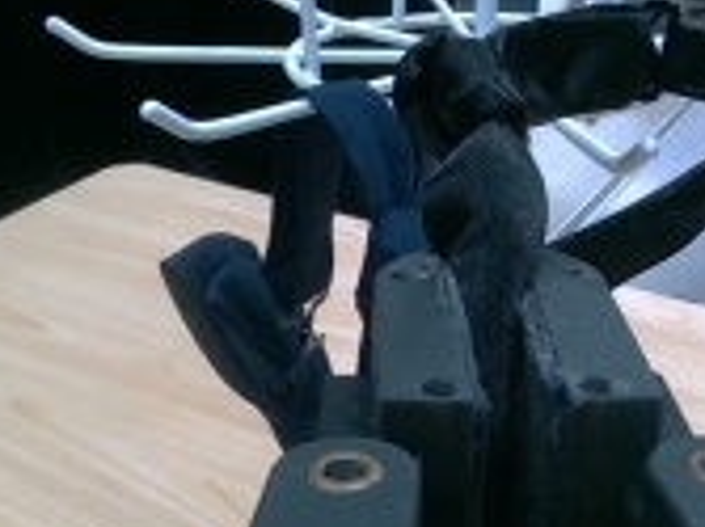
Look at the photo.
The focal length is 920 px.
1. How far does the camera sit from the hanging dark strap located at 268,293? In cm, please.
22 cm
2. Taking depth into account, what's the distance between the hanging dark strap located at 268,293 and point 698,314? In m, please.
0.34 m
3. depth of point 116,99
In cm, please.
152 cm
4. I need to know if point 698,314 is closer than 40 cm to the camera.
No
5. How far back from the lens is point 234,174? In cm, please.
166 cm
